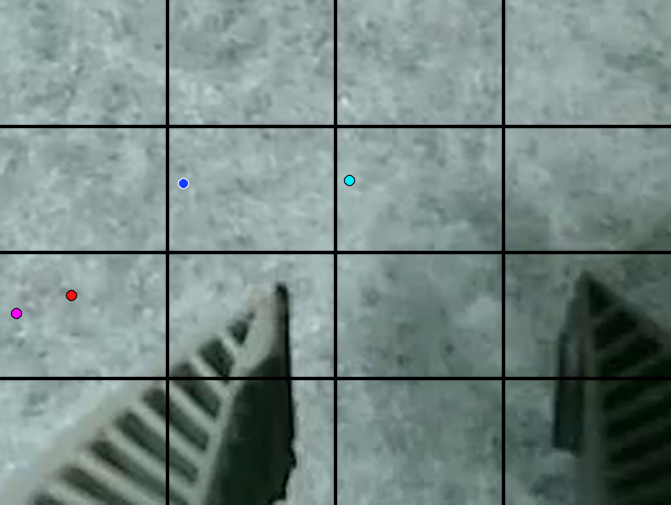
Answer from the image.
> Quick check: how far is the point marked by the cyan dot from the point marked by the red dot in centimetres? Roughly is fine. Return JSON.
{"estimate_cm": 4}
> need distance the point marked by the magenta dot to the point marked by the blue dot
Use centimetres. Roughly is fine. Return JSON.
{"estimate_cm": 3}
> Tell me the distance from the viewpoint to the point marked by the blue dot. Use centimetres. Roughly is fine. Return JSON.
{"estimate_cm": 15}
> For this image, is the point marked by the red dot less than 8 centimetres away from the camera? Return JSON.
{"estimate": false}
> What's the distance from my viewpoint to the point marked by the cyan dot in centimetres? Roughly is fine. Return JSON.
{"estimate_cm": 15}
